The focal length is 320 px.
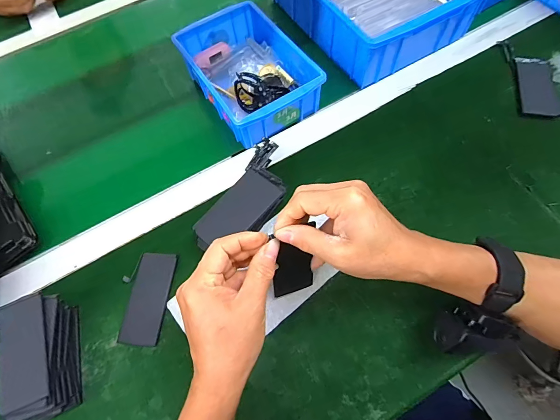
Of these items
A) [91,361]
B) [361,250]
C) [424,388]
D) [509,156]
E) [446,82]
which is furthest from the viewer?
[446,82]

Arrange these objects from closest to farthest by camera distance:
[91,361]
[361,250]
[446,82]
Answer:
[361,250], [91,361], [446,82]

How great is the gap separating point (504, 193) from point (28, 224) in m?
0.57

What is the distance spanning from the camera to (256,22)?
1.636 feet

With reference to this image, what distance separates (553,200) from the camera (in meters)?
0.38

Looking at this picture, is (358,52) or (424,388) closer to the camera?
(424,388)

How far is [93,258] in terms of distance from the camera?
391 millimetres

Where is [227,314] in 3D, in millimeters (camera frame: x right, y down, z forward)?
(-39, 78, 242)

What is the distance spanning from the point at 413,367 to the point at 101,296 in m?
0.34

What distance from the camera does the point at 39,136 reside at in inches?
18.90

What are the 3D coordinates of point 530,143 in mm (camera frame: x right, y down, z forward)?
(318, -84, 412)

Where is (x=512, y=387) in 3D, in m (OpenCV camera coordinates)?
(0.685, 0.522, 0.956)

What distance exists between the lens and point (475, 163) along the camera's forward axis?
1.330 ft

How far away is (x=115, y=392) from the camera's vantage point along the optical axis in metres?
0.32

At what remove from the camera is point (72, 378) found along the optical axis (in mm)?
321

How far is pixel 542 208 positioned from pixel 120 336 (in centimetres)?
49.0

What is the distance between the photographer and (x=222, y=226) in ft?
1.15

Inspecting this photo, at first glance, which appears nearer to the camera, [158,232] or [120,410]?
[120,410]

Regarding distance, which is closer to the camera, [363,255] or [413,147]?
[363,255]

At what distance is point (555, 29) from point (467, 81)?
202 millimetres

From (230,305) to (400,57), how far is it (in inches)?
16.14

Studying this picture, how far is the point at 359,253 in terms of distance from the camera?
9.72 inches

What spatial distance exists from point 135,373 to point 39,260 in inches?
7.53
